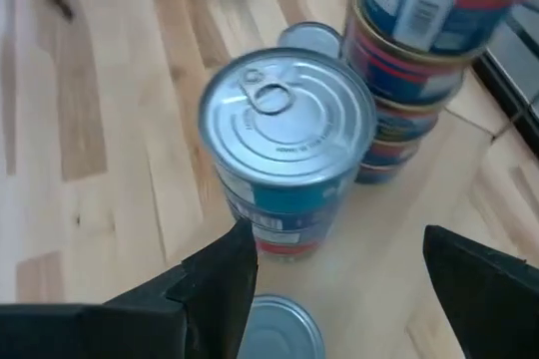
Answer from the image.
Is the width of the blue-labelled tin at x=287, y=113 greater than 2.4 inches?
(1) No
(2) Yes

(2) Yes

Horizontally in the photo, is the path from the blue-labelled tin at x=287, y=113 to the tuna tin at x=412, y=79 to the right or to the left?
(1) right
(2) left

(1) right

